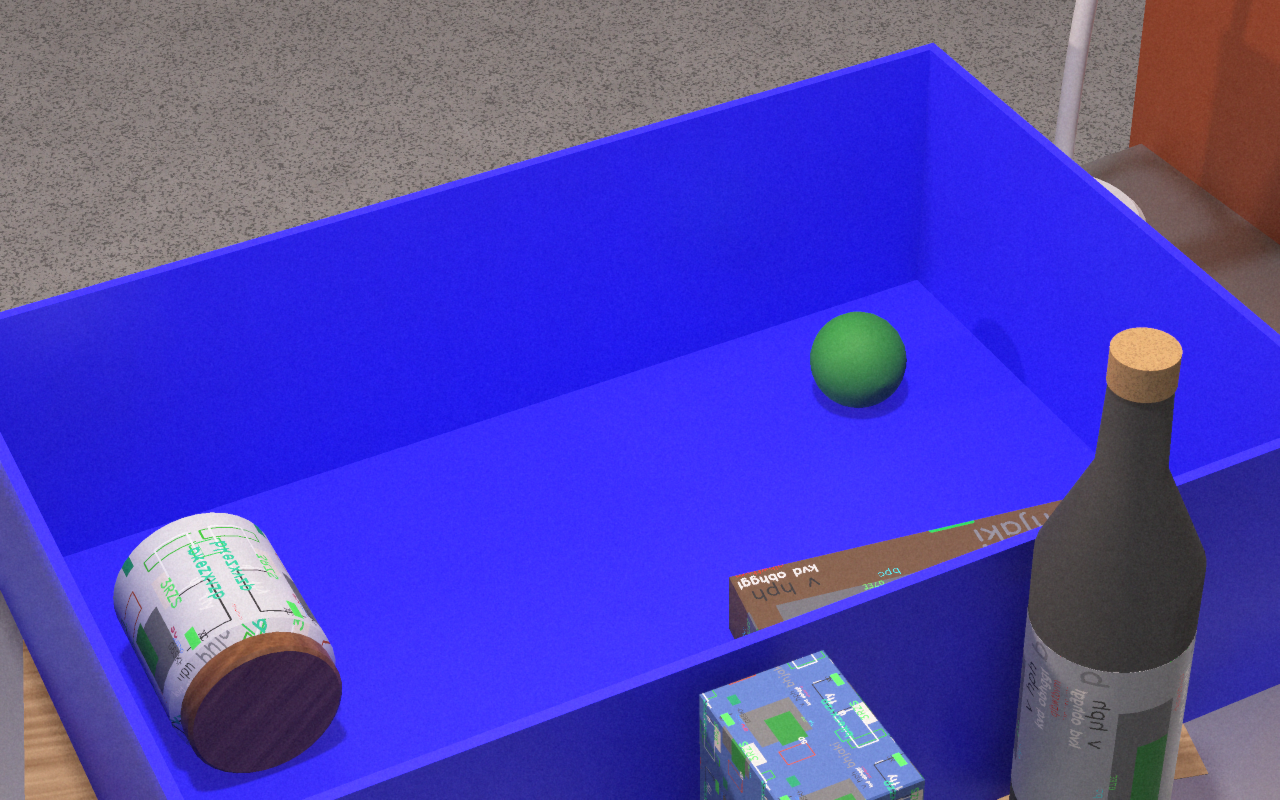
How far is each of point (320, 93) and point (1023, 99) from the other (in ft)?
2.682

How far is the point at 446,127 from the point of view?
2967 millimetres

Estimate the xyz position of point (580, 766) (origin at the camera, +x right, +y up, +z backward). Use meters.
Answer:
(-0.026, -0.160, -1.129)

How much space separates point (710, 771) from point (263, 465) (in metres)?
0.441

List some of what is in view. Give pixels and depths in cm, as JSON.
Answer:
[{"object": "bottle", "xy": [1113, 603], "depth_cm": 112.3}, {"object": "jar", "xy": [228, 642], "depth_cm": 126.6}]

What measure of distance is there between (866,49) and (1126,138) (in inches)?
13.62

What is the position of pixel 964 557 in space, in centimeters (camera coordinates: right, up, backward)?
(14.8, -7.2, -117.8)

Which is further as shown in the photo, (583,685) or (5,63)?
(5,63)

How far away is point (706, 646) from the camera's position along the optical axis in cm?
137.6

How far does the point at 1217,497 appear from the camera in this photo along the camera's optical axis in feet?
4.048

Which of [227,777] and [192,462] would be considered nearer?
[227,777]

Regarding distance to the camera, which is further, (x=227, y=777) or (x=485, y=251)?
(x=485, y=251)

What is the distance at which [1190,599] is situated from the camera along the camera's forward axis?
113.4cm

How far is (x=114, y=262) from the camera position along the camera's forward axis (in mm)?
2768

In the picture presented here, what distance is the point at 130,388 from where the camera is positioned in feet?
4.591

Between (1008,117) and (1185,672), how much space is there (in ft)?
1.365

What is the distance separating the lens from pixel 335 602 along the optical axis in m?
1.409

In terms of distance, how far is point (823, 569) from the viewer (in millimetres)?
1365
